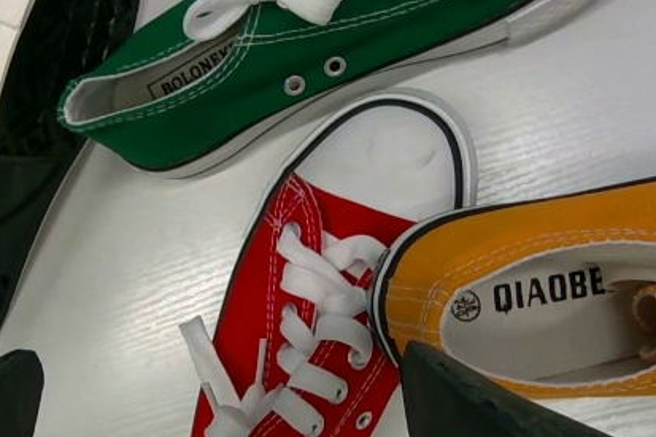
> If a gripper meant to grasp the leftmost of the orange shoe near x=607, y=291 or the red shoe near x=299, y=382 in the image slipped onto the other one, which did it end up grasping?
the orange shoe
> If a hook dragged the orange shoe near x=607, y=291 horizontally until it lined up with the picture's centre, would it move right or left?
left
